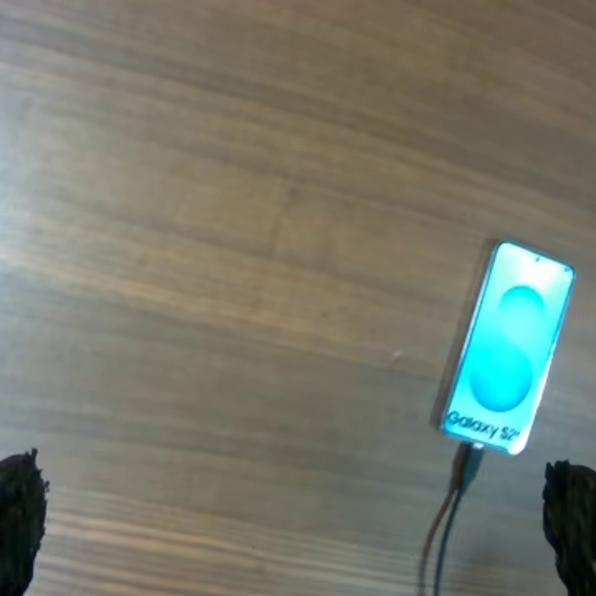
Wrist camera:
- In gripper-forward terms, how far away is the phone seen at (494, 386) from the tips?
- about 251 mm
- Give the lateral move that would center the gripper on the phone seen at (494, 386).
- right 136 mm
